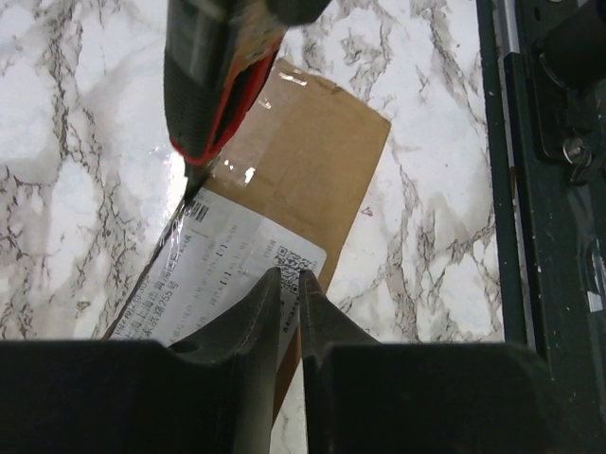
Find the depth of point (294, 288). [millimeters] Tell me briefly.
Point (294, 288) has a depth from the camera of 156 mm.
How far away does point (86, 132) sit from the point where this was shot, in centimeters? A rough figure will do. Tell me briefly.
The distance from the camera to point (86, 132) is 23 cm.
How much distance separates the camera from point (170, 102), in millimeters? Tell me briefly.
Point (170, 102) is at a depth of 100 mm.
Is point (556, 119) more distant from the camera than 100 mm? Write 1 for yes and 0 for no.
1
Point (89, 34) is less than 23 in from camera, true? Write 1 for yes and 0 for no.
1
